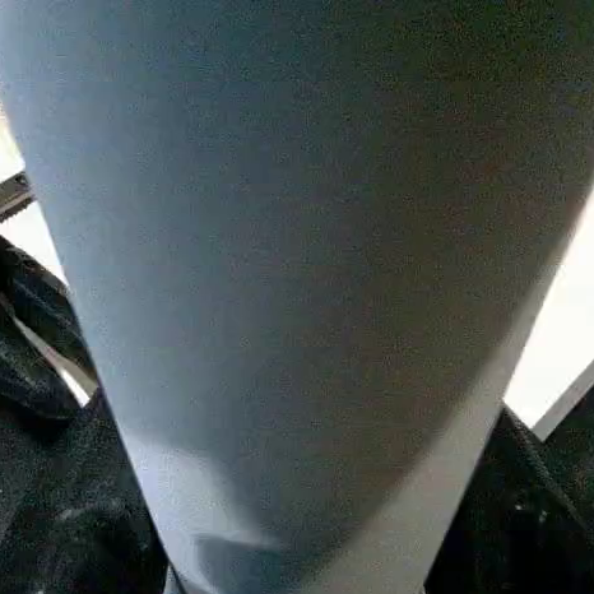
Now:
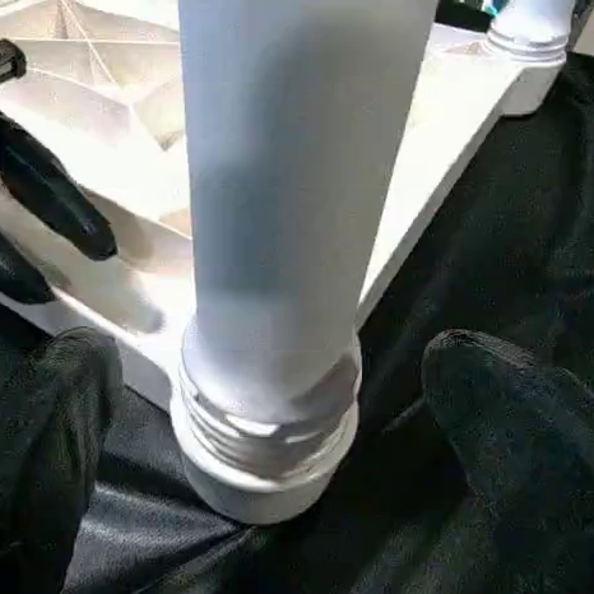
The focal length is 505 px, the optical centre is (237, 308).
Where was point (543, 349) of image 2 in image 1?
out of view
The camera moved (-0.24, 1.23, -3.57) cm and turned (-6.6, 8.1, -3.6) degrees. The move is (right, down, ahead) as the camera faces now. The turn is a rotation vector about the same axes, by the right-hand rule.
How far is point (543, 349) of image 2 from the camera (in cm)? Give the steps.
In image 1: out of view, so can't triangulate
Estimated depth: about 21.5 cm
